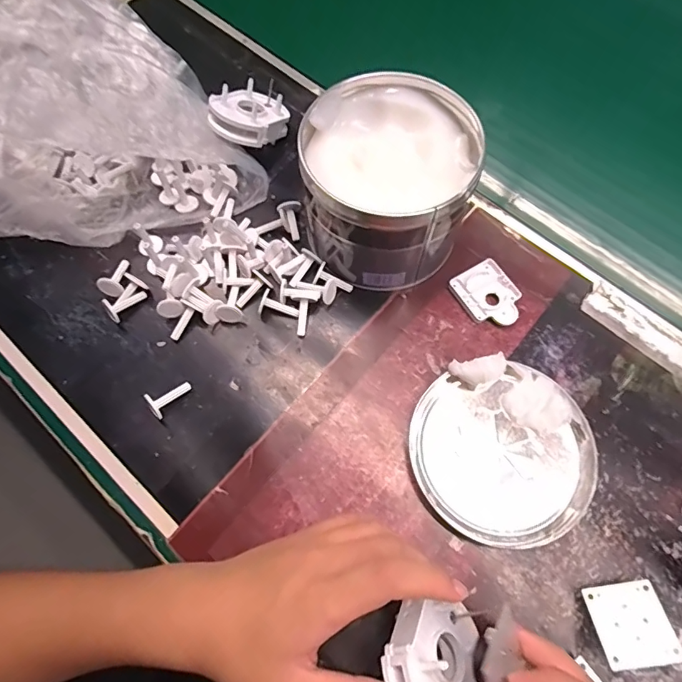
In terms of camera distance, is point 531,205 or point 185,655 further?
point 531,205

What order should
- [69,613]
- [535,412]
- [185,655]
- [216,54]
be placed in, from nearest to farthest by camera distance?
[185,655], [69,613], [535,412], [216,54]

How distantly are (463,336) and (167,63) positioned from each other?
38.1 cm

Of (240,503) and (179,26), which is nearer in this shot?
(240,503)

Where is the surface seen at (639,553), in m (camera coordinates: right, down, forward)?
(0.202, 0.144, 0.321)

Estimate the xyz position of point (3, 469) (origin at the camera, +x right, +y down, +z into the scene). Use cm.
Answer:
(-102.4, 39.1, 143.5)

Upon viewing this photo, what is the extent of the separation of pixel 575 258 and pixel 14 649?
19.63 inches

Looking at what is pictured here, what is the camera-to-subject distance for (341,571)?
0.258 metres

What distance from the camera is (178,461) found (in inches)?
13.73

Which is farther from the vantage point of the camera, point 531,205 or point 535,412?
point 531,205

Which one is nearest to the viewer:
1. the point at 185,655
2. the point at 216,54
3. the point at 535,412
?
the point at 185,655

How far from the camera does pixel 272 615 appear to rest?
0.823 feet

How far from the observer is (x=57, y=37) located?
0.406 meters

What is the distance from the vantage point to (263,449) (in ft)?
1.136

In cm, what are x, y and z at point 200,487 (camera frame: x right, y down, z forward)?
(-10.1, 10.6, 34.2)

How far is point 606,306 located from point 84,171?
1.499 ft

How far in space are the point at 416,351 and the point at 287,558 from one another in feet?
0.591

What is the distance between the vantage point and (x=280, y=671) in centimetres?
24.6

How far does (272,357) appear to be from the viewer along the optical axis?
0.375m

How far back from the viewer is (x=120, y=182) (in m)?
0.422

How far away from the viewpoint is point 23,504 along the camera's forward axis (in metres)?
1.469

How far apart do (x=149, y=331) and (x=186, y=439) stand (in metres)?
0.095

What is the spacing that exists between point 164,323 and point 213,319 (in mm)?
41
